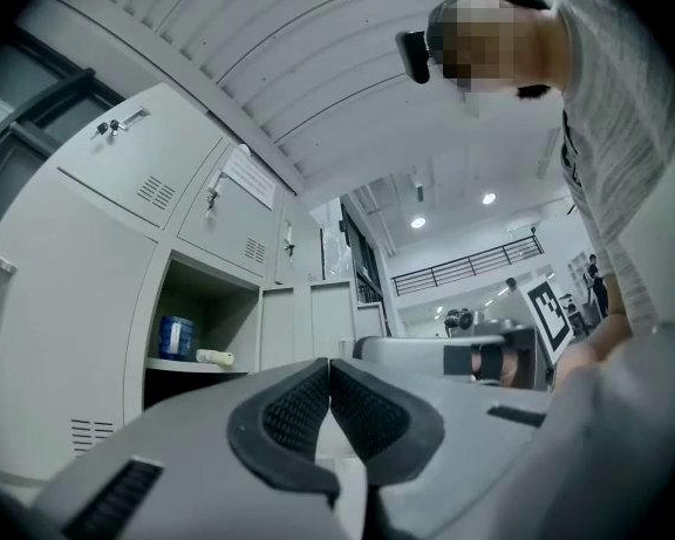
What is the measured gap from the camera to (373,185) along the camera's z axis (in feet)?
15.917

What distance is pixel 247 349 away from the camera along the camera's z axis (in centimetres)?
42.9

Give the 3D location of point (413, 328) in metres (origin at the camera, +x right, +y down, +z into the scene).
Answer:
(2.810, 2.157, 6.081)

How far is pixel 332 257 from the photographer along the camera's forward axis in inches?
39.95

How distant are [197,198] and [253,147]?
1342mm

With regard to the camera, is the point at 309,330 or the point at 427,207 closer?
the point at 309,330

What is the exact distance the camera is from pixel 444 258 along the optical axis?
20.657 feet

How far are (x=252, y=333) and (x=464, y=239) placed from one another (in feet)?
25.494

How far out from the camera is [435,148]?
1460 millimetres

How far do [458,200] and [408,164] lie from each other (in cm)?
475.8

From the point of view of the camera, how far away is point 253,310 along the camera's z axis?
18.73 inches

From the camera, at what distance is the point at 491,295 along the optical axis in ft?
18.161

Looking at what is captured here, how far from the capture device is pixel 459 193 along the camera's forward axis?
466.2 centimetres

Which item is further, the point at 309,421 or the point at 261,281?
the point at 261,281

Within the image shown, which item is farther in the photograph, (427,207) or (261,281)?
(427,207)

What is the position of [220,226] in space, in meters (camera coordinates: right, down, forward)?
(-0.298, -0.114, 0.396)

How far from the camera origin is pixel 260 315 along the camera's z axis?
0.429 m

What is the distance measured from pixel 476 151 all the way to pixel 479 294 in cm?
500.8

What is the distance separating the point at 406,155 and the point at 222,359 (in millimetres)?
2067

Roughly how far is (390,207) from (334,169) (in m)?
4.254

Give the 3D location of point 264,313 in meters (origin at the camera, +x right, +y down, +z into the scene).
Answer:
(-0.198, 0.118, 0.447)

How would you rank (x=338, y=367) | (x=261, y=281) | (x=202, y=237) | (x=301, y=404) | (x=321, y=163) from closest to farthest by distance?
1. (x=301, y=404)
2. (x=338, y=367)
3. (x=202, y=237)
4. (x=261, y=281)
5. (x=321, y=163)

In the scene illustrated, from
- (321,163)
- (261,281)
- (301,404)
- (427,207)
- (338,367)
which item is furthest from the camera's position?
(427,207)
